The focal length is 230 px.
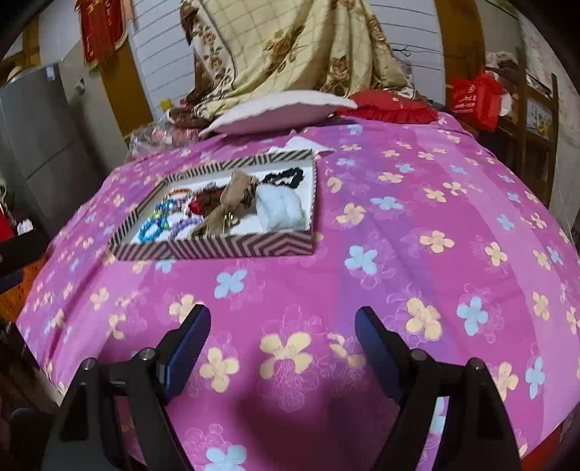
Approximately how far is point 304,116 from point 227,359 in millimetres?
596

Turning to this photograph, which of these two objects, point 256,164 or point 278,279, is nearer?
point 278,279

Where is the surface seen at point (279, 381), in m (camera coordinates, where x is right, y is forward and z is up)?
(-0.007, 0.148, -0.113)

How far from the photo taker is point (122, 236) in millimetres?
316

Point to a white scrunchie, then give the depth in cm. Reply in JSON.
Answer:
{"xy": [280, 210], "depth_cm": 25.0}

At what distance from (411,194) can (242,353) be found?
311 millimetres

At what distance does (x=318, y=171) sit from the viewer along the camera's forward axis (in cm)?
37.1

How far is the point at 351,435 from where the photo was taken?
0.106 meters

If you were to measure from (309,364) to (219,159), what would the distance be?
0.531 m

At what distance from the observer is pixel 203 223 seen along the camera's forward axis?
27.4 cm

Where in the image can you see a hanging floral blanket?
(291, 46)

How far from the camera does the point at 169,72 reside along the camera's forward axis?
0.929m

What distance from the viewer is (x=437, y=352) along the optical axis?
0.137 m

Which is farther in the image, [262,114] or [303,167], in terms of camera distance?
[262,114]

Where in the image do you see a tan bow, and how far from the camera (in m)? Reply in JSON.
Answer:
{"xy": [232, 202], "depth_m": 0.289}

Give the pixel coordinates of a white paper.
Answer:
(303, 144)

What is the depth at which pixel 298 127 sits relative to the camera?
0.618 meters

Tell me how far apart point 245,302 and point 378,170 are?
314 millimetres

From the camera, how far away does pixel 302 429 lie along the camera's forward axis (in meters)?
0.116

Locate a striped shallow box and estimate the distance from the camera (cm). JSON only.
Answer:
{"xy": [232, 245], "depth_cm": 24.3}

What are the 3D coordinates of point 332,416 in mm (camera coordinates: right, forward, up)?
(33, 121, -129)

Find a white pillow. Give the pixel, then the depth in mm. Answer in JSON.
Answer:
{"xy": [280, 111], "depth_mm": 531}
